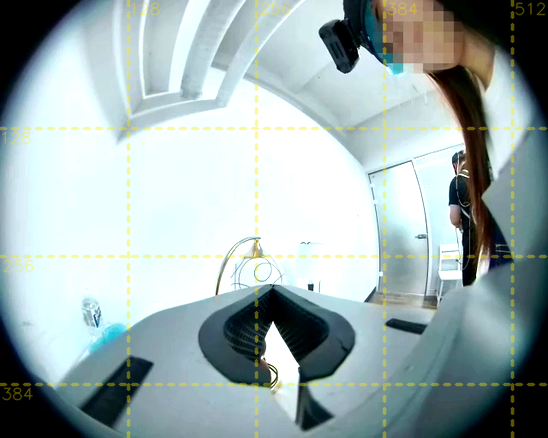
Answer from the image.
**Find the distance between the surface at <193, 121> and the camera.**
0.54 m

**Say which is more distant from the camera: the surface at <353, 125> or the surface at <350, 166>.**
the surface at <353, 125>

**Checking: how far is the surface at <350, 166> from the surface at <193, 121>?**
1.96 m

